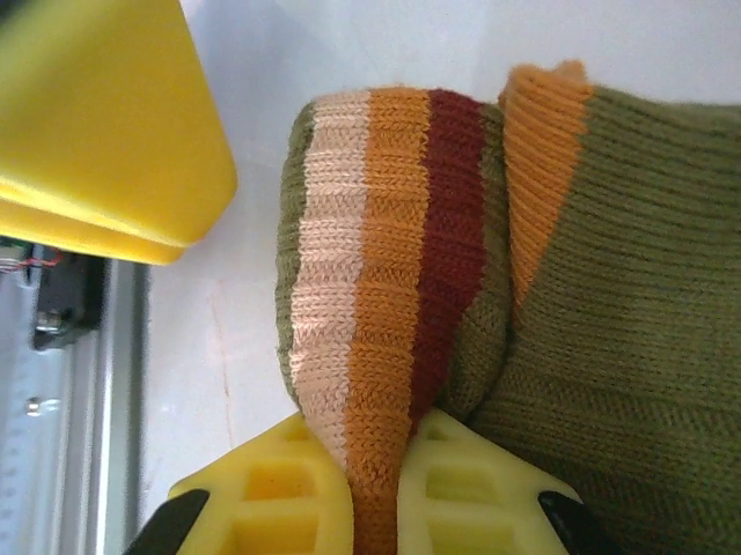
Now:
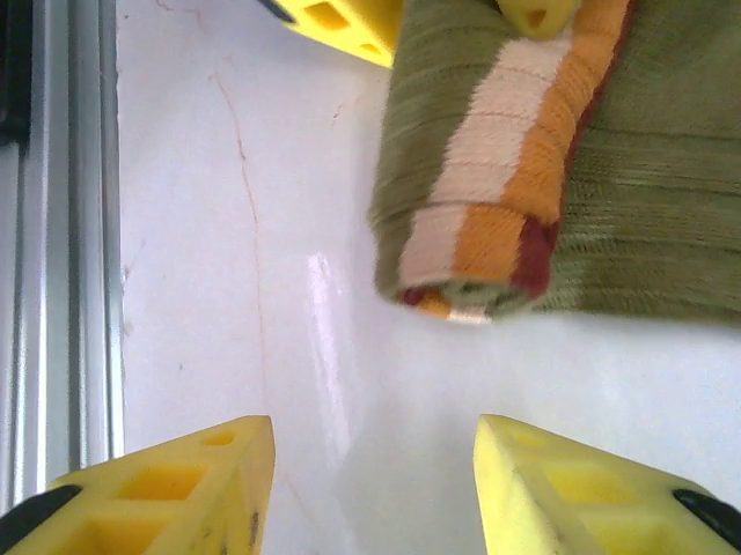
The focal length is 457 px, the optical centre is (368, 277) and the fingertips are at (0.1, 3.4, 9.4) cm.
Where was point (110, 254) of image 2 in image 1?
[140, 476]
